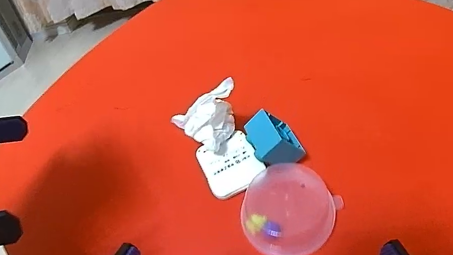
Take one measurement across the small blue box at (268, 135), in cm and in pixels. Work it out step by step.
Actual size: about 3.9 cm
Endpoints: (254, 116), (287, 162)
Apparent size = sqrt((287 - 254)^2 + (162 - 116)^2) = 57 px
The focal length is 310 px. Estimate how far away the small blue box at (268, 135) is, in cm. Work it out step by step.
Depth = focal length * actual size / apparent size = 310 * 3.9 / 57 = 21.2 cm
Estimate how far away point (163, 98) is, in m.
0.284
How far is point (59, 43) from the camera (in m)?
1.532
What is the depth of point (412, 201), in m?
0.191
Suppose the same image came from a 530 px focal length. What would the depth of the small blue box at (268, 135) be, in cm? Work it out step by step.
Depth = focal length * actual size / apparent size = 530 * 3.9 / 57 = 36.3 cm
